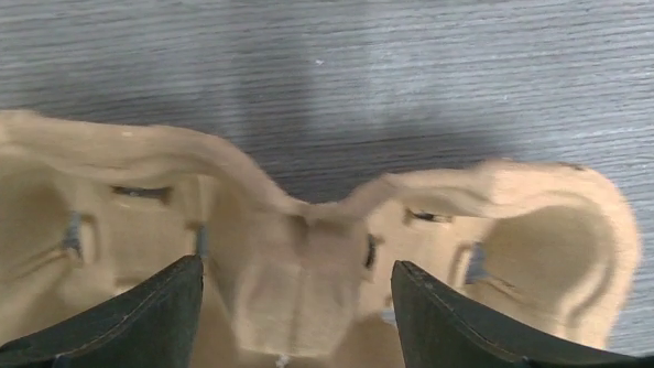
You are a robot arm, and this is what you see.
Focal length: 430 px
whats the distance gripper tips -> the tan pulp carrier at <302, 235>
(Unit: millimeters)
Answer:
28 millimeters.
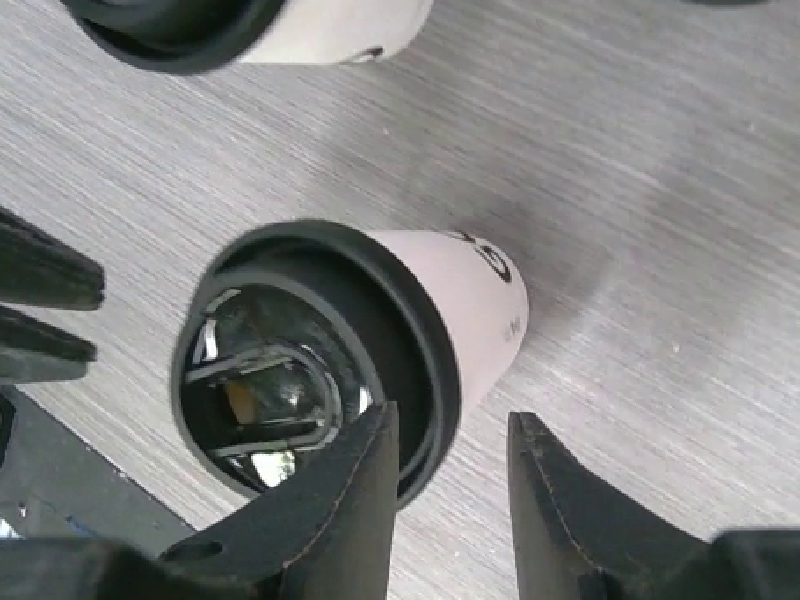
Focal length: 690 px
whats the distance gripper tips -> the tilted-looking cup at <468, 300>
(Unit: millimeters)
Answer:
65 millimeters.
